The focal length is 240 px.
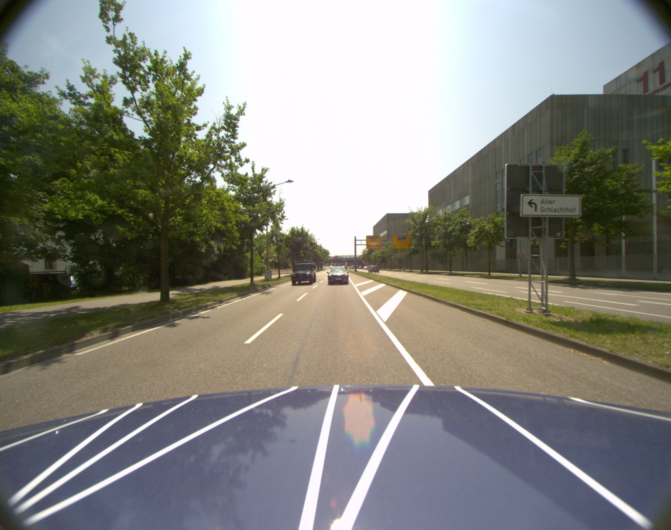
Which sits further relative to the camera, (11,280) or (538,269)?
(538,269)

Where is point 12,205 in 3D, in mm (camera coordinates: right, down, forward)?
(-15346, -2916, 11139)

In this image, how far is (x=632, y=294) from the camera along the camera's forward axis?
12.4 meters

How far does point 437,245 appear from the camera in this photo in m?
45.0

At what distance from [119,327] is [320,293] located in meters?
9.33

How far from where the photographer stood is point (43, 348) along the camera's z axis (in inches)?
188

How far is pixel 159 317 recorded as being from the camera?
7461 millimetres

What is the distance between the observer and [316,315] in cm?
793

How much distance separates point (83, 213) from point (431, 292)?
1506cm

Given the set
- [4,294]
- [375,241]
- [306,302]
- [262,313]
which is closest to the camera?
[262,313]

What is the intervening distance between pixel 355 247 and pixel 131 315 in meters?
45.7

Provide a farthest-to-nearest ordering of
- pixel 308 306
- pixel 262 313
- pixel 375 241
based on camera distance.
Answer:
pixel 375 241
pixel 308 306
pixel 262 313

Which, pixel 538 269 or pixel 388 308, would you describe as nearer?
pixel 388 308

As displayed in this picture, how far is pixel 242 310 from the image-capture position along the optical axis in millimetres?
9435

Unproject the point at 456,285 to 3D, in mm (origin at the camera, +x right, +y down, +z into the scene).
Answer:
(9068, 1342, 17830)

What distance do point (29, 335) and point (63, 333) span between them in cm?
77

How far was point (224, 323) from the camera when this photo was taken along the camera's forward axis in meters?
7.27

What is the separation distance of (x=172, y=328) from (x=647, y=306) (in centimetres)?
1640

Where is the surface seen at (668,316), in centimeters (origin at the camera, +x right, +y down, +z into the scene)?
(1000, 146, 711)

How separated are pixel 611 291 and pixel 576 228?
905 centimetres

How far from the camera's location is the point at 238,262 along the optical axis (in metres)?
32.2

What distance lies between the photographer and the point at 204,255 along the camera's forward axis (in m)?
20.8

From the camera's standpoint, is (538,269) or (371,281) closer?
(371,281)
